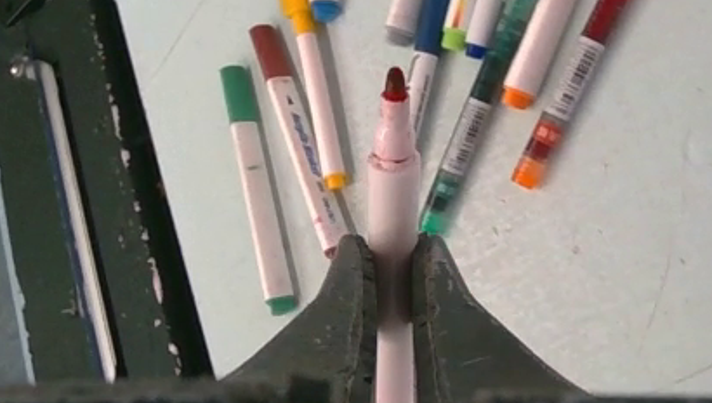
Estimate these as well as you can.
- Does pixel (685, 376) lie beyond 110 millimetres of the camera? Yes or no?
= Yes.
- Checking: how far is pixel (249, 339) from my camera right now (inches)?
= 14.2
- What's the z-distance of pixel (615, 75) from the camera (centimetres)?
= 26.0
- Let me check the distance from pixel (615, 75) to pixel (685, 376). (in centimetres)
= 10.5
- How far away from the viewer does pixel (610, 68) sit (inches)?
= 10.3
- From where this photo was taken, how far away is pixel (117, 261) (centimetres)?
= 42.2
